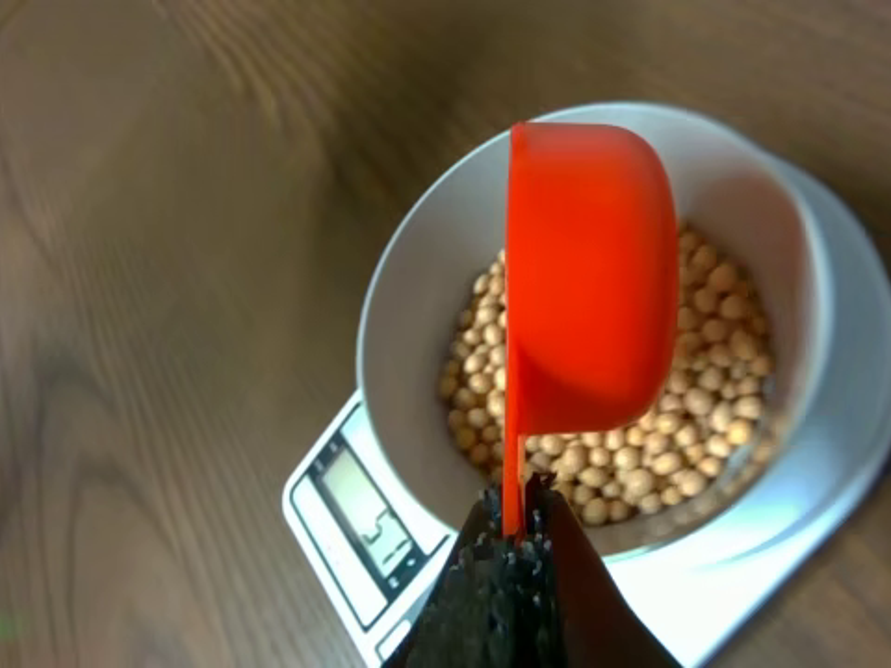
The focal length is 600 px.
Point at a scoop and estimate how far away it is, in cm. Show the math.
Location: (589, 221)
Edge pixels: (508, 329), (675, 331)
Span in the image = sqrt((675 - 508)^2 + (331 - 329)^2) = 167 px
Actual span: about 3.0 cm
Depth = focal length * actual span / span in the image = 600 * 3.0 / 167 = 10.8 cm
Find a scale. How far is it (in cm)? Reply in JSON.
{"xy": [374, 540], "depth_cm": 22.3}
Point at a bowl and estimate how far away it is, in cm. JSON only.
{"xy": [737, 203], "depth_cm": 15.3}
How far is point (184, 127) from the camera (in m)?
0.413
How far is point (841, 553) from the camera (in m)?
0.177
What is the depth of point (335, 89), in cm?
35.7
